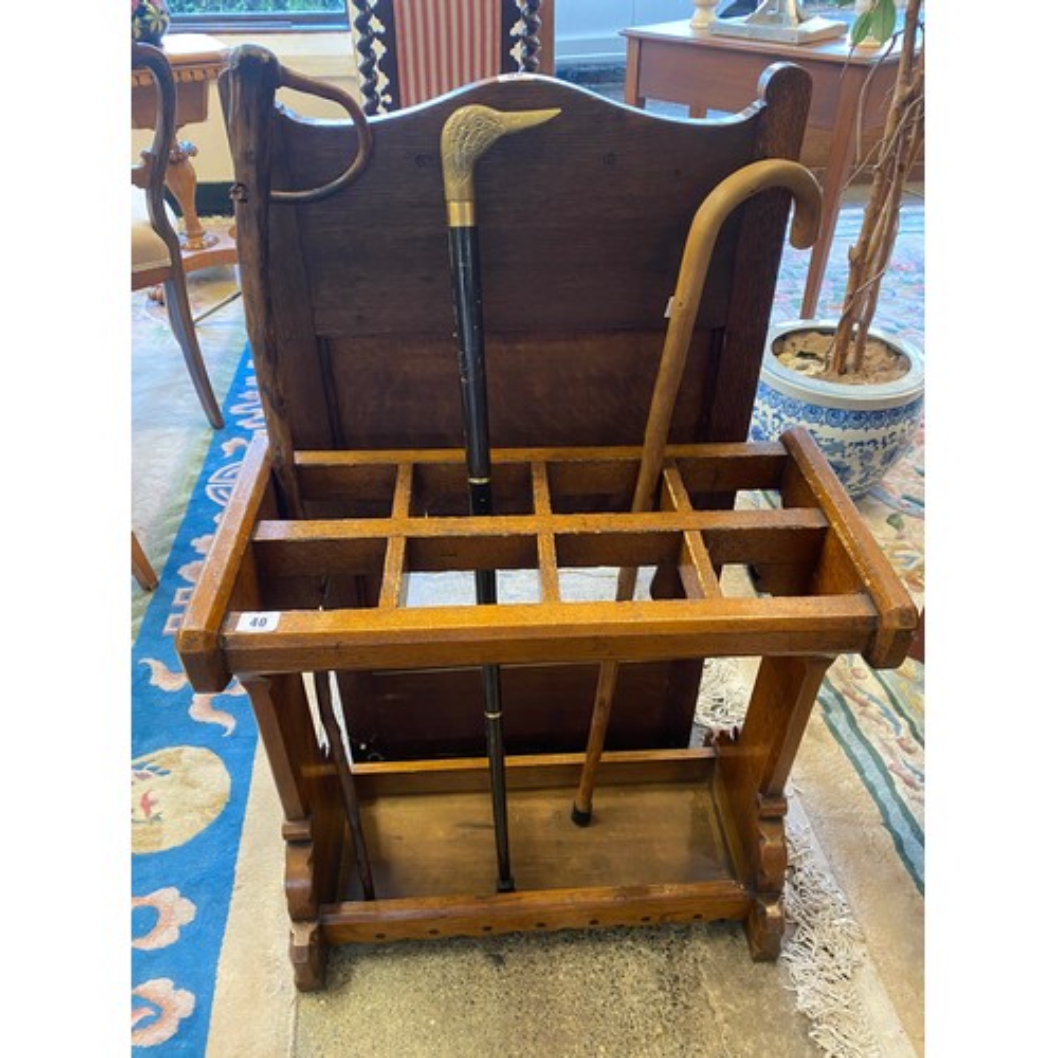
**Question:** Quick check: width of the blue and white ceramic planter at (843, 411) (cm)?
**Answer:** 30.5 cm or so.

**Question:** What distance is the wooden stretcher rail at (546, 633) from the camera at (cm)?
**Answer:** The wooden stretcher rail at (546, 633) sits about 110.5 cm away.

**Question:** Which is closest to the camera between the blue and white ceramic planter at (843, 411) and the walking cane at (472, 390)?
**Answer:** The closer one is the walking cane.

